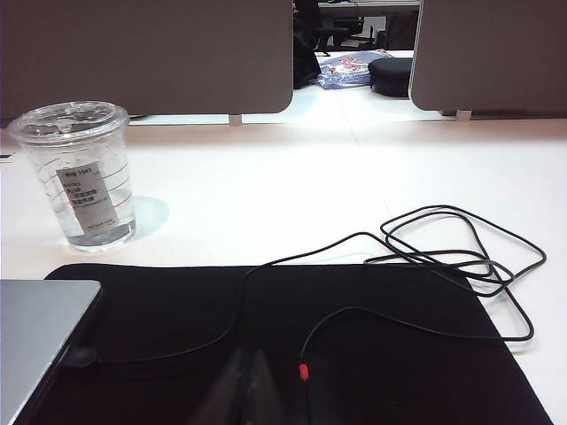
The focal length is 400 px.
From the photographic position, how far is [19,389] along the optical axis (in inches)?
9.15

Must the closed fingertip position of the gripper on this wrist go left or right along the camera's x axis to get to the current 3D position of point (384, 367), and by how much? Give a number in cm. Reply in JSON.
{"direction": "right", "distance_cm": 7.2}

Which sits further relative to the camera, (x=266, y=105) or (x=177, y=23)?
(x=266, y=105)

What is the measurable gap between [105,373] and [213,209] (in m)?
0.226

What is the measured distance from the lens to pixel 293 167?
0.558 m

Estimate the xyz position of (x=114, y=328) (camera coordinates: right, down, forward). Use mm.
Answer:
(-127, 86, 295)

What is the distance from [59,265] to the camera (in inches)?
14.72

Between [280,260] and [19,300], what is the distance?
8.05 inches

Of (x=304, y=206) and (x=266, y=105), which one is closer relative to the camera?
(x=304, y=206)

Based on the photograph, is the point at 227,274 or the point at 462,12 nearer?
the point at 227,274

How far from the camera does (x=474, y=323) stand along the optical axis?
297mm

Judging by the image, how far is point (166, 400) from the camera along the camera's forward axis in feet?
0.806

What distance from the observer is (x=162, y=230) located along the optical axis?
1.388 feet

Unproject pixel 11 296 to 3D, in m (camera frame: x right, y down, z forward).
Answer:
(-0.206, 0.063, 0.301)

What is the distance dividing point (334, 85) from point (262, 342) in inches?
30.80

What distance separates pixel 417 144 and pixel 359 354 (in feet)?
1.427

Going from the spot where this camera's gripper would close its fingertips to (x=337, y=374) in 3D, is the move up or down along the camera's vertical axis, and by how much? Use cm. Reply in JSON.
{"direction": "down", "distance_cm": 6.8}

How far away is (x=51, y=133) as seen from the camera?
1.087ft

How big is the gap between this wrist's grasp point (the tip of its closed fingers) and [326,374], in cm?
18.0

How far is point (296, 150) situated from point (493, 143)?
307 mm

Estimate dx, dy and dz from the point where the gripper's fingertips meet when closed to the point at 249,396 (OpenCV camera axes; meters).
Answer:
(-0.015, 0.076, 0.151)

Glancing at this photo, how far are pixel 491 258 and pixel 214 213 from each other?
0.284m

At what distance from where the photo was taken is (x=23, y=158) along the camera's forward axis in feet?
1.950

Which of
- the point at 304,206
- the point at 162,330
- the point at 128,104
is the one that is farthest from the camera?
the point at 128,104

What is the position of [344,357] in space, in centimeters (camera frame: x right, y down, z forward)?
(3.7, 9.8, 27.2)

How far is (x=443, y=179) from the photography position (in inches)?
20.54

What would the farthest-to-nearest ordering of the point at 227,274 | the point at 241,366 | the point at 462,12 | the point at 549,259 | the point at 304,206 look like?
1. the point at 462,12
2. the point at 304,206
3. the point at 549,259
4. the point at 227,274
5. the point at 241,366
